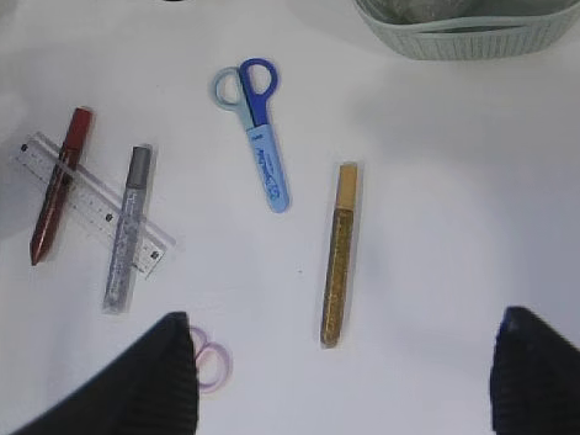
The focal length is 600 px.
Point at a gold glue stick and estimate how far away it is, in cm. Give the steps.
Pixel: (347, 174)
Edges: (329, 347), (349, 164)
Size in pixels = √((349 - 329)² + (347 - 164)²) = 184 px
Real size ≈ 13.1 cm
Depth = focal length · real size / size in pixels = 600 · 13.1 / 184 = 42.7 cm
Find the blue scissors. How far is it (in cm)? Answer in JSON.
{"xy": [249, 105], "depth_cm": 47.1}
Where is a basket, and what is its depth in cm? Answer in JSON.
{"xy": [506, 25], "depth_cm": 35.3}
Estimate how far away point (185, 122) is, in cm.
48.6
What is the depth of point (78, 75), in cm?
51.5
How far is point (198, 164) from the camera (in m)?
0.477
